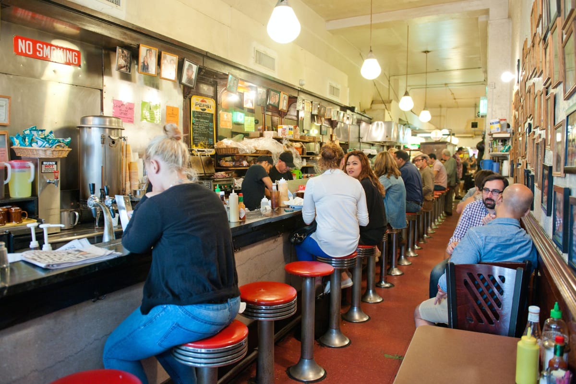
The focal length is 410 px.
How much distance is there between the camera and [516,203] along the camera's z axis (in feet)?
8.23

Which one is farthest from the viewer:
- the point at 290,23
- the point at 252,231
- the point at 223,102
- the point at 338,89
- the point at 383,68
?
the point at 383,68

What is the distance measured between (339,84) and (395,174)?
522 centimetres

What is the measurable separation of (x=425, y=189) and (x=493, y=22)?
10.7ft

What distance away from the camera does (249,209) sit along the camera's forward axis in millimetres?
5168

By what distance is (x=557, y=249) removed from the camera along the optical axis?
2000 mm

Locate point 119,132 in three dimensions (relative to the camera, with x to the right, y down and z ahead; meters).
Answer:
(-1.63, -0.57, 3.98)

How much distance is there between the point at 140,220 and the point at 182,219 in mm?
191

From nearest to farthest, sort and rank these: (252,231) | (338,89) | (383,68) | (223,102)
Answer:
(252,231)
(223,102)
(338,89)
(383,68)

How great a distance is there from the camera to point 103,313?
84.0 inches

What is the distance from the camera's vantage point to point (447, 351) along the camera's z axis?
1639mm

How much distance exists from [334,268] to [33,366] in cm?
231

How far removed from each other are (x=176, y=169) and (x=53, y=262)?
69 centimetres

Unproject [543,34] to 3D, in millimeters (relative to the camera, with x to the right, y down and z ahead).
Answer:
(1503, -924, 2420)

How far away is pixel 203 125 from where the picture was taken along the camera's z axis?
18.5 feet

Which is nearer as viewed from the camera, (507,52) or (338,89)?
(507,52)

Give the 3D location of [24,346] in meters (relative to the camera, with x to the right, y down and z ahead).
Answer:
(-1.11, 0.65, 1.74)

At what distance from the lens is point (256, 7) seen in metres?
6.76

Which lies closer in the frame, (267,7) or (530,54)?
(530,54)

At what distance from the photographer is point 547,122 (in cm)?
238

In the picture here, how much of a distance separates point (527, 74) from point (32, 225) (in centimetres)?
401

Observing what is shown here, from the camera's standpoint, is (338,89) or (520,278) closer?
(520,278)

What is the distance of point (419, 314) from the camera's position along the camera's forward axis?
9.31ft
